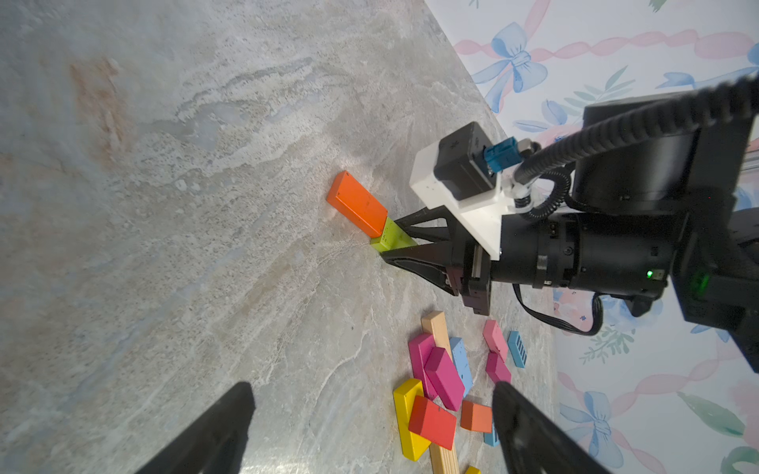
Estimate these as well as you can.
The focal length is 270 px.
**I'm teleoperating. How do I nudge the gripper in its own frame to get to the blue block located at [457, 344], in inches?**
4.1 to the right, 6.7 down and 7.1 forward

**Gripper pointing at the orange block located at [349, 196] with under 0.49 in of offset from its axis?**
no

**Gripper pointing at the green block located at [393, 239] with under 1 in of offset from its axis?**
no

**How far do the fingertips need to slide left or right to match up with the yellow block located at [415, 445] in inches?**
1.6 to the right

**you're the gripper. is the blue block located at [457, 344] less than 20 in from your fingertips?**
yes

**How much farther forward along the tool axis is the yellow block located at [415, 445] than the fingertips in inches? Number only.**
3.2

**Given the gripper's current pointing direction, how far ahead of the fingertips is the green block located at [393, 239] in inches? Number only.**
7.1

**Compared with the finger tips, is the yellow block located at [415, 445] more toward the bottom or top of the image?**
bottom

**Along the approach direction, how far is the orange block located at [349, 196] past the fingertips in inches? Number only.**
6.5

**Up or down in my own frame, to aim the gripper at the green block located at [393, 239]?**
down

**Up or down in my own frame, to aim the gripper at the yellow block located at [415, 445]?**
down

